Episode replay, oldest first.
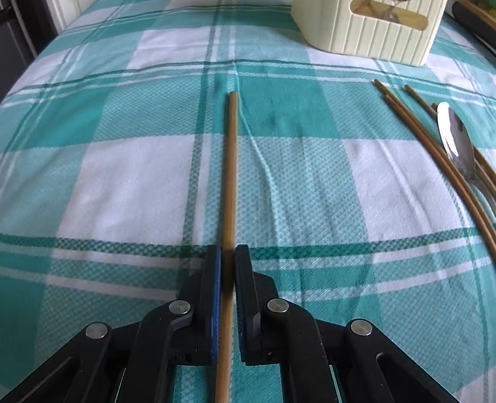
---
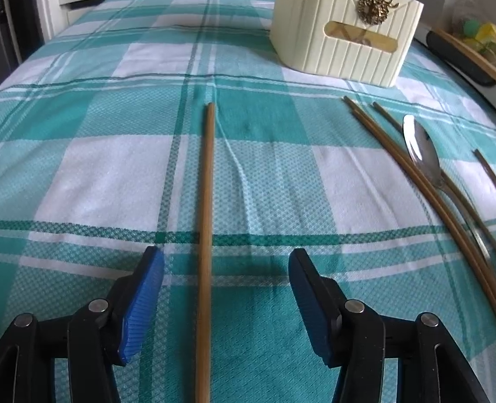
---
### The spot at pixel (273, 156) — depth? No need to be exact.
~18 cm

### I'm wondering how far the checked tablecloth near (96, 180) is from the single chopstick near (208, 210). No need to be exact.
~7 cm

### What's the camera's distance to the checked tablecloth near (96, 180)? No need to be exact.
~15 cm

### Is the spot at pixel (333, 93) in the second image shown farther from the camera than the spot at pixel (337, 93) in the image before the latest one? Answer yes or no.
yes

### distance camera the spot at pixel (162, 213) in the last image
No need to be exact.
~14 cm

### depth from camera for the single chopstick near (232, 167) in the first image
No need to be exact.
~16 cm

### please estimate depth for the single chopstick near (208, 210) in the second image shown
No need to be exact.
~14 cm

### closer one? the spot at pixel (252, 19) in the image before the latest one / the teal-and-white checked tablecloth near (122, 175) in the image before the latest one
the teal-and-white checked tablecloth near (122, 175) in the image before the latest one

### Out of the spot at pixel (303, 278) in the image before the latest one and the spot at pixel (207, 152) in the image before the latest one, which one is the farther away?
the spot at pixel (207, 152) in the image before the latest one

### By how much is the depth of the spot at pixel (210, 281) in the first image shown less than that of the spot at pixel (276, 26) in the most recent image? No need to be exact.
20 cm

